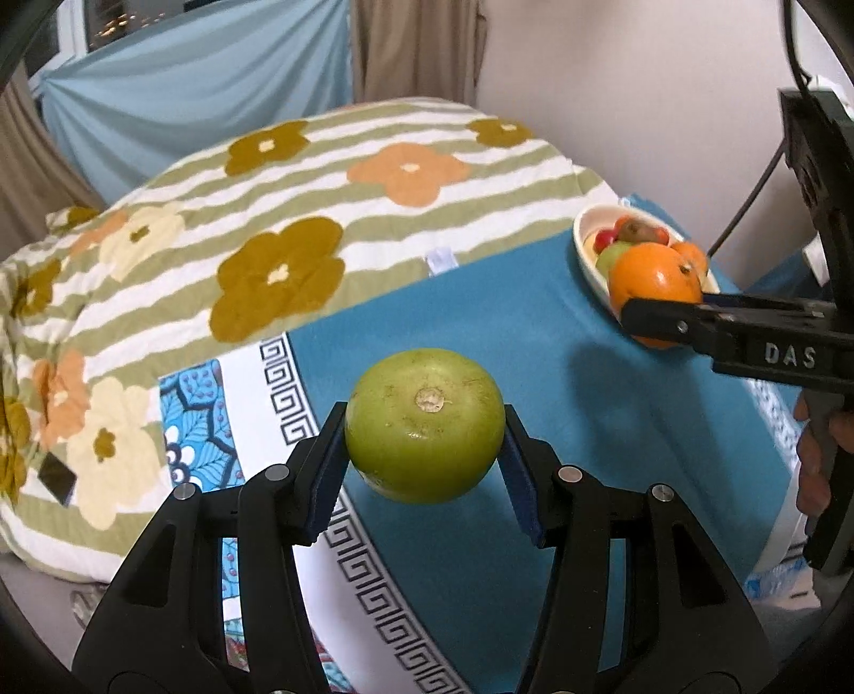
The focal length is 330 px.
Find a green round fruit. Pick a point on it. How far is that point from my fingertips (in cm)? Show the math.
Where the fingertips would meet: pixel (424, 412), depth: about 13.1 cm
Green round fruit: pixel (425, 413), depth: about 8.5 cm
Forward = object depth - fingertip depth = 8.5 - 13.1 = -4.6 cm
Right of the fingertips: about 0.0 cm
Down from the fingertips: about -1.2 cm
Distance = sqrt(forward^2 + right^2 + down^2) = sqrt((-4.6)^2 + 0.0^2 + (-1.2)^2) = 4.8 cm
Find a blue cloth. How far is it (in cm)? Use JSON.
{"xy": [197, 95], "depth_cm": 77.8}
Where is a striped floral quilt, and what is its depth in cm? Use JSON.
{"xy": [268, 232], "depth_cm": 57.6}
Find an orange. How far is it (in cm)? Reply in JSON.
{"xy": [650, 270], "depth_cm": 13.5}
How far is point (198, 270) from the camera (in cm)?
53.2
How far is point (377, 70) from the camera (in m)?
0.99
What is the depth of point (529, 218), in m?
0.64
